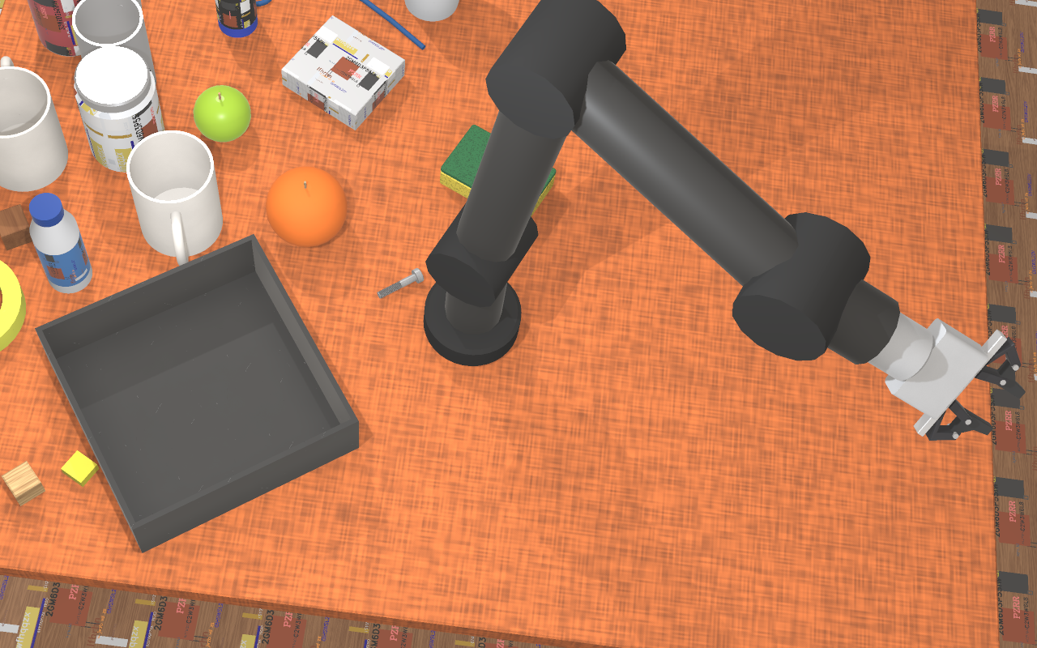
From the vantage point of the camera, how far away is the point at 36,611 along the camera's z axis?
212.6cm

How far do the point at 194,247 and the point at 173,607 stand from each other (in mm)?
771

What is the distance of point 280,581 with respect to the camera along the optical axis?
143.3 centimetres

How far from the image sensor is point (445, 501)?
4.864 ft

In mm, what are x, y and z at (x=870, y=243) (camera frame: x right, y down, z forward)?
(383, -88, 1657)

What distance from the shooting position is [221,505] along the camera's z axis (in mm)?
1436

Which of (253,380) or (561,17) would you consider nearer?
(561,17)

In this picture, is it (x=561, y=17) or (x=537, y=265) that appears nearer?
(x=561, y=17)

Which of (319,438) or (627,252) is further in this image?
(627,252)

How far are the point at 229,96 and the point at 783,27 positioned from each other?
2.119 ft

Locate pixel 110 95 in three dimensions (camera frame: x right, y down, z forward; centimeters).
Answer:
(-40.3, -22.6, 150.4)

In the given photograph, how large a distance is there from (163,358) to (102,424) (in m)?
0.089

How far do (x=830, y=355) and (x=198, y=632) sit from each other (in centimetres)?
102.6

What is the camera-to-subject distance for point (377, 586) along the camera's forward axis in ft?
4.723

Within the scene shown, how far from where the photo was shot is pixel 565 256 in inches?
63.58

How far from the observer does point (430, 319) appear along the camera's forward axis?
152.9 centimetres

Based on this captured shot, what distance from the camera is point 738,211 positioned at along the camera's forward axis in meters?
1.103
